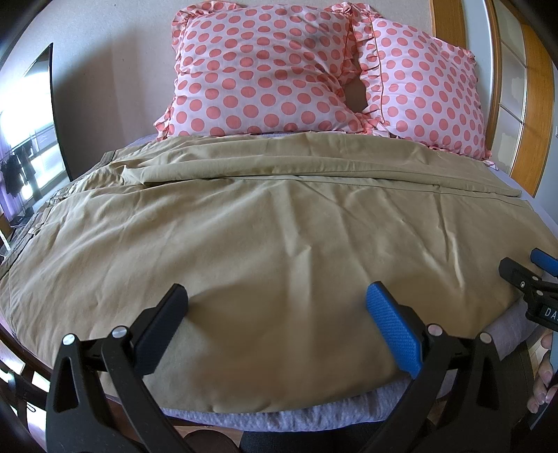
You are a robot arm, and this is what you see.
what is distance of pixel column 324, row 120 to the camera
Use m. 0.39 meters.
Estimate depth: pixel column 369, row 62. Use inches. 15 inches.
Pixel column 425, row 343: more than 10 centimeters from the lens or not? No.
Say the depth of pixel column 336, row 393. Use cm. 7 centimeters.
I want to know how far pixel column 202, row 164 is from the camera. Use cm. 22 centimeters.
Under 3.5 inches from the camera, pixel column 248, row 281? No.
